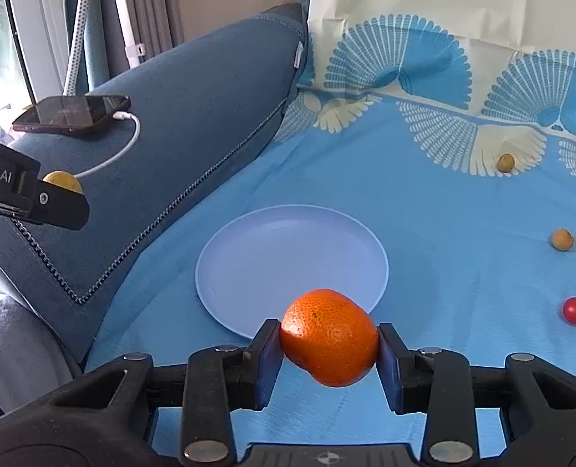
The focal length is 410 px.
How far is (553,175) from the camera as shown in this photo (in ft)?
1.725

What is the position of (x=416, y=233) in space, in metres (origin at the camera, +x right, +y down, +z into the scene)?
(0.149, 0.000, 0.468)

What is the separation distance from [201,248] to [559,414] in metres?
0.431

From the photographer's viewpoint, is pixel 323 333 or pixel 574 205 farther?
pixel 574 205

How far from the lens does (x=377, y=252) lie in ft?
1.369

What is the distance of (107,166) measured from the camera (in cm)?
38.3

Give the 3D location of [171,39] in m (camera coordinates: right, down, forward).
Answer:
(-0.332, -0.531, 1.029)

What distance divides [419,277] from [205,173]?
0.297 m

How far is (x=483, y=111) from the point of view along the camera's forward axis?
61.5cm

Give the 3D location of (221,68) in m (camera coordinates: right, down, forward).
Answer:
(-0.099, -0.236, 0.561)

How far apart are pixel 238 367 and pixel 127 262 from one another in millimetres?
367

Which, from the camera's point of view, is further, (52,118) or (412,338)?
(52,118)

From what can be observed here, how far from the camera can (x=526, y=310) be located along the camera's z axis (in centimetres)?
36.6

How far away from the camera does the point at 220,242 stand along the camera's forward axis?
1.467 feet

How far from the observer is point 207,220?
0.492 metres

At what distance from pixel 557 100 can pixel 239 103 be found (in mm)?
517

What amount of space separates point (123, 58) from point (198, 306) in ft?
2.341

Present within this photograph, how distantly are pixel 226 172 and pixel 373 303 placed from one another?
0.298 meters

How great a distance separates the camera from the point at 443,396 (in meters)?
0.073

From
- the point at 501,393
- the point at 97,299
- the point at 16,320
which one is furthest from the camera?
the point at 97,299

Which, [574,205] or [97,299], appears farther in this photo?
[574,205]

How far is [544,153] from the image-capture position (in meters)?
0.562

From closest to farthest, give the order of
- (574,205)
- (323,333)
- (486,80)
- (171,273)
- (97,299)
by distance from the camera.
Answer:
(323,333) < (97,299) < (171,273) < (574,205) < (486,80)
